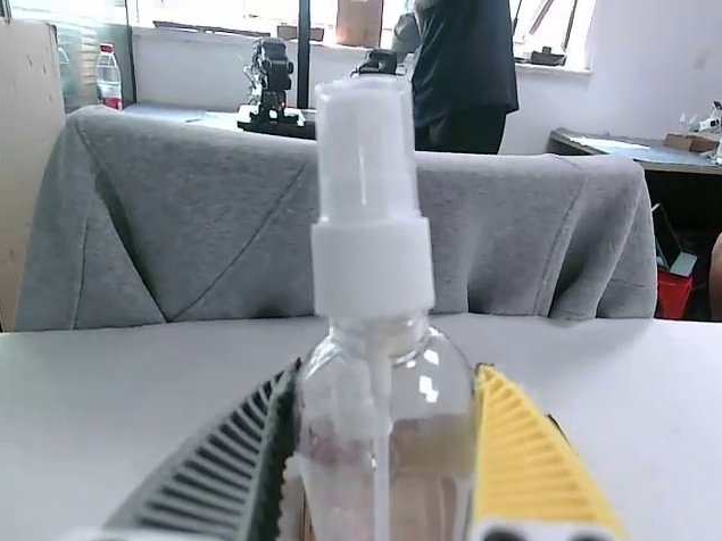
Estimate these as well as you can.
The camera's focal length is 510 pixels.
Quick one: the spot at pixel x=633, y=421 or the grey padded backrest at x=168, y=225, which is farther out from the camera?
the grey padded backrest at x=168, y=225
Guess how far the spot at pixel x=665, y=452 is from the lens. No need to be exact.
378 millimetres
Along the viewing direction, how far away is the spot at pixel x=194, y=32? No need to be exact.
2063 millimetres
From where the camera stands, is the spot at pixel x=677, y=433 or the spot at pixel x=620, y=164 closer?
the spot at pixel x=677, y=433
